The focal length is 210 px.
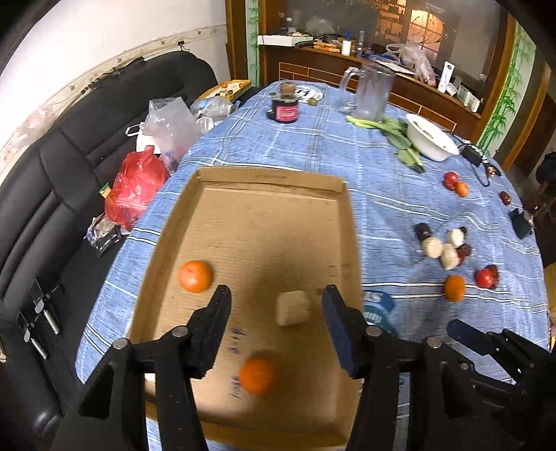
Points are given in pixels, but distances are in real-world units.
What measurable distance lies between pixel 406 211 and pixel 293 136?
9.83 inches

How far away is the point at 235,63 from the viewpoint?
42.25 inches

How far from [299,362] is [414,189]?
327mm

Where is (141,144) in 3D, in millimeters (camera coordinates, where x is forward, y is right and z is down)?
(706, -569, -376)

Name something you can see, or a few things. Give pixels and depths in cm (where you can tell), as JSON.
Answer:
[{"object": "flat cardboard tray", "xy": [263, 180], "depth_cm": 28.3}, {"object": "dark jar", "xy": [285, 107], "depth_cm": 38.3}, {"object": "glass jug", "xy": [370, 92]}, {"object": "white bowl", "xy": [431, 142], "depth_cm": 32.7}, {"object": "black sofa", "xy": [41, 194]}]

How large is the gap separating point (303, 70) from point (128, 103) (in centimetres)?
89.3

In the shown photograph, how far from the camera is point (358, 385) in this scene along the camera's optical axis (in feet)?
0.449

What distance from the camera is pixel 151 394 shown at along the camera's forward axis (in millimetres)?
143

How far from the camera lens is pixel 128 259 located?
227 mm

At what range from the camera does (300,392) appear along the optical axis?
161mm

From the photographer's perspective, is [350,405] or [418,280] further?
[418,280]

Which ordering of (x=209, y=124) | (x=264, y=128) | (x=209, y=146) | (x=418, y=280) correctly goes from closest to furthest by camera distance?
(x=418, y=280) → (x=209, y=146) → (x=264, y=128) → (x=209, y=124)

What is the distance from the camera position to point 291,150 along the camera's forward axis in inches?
14.08

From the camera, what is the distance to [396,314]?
0.678ft

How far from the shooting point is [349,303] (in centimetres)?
20.0

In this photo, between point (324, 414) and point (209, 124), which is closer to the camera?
point (324, 414)

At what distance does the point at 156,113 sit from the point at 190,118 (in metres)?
0.136

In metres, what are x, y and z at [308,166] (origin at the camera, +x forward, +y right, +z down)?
(0.330, 0.050, -0.109)
